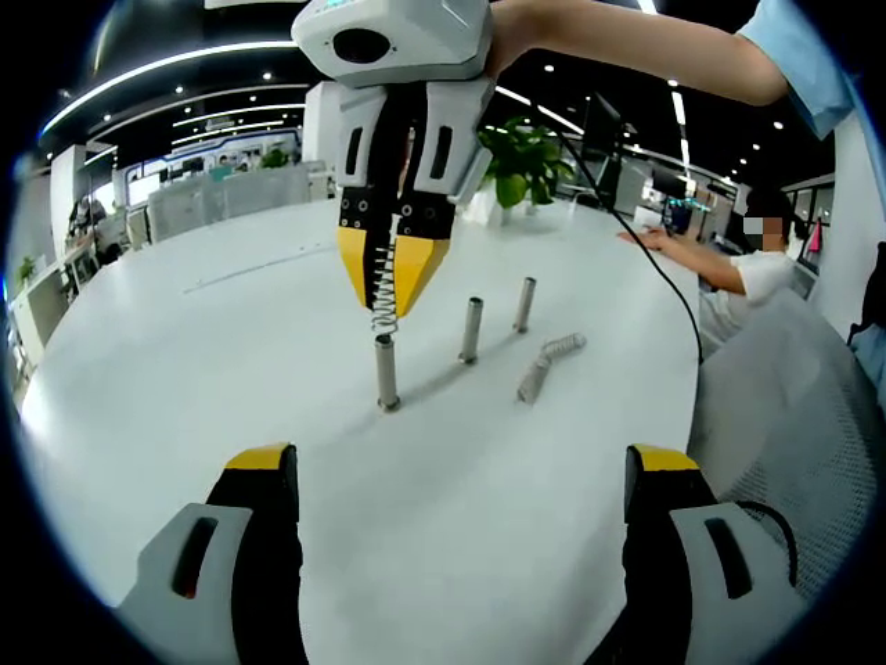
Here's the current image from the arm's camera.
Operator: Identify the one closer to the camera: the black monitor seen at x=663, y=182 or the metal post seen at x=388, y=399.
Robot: The metal post is the nearer one.
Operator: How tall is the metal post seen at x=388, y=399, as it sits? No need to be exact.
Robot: It stands 0.06 metres high.
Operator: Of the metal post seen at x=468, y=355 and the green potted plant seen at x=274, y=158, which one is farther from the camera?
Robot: The green potted plant is farther.
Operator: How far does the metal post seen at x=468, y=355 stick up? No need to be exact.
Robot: I'd say 0.06 metres.
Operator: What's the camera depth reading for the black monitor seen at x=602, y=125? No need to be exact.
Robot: It's roughly 1.41 metres from the lens.
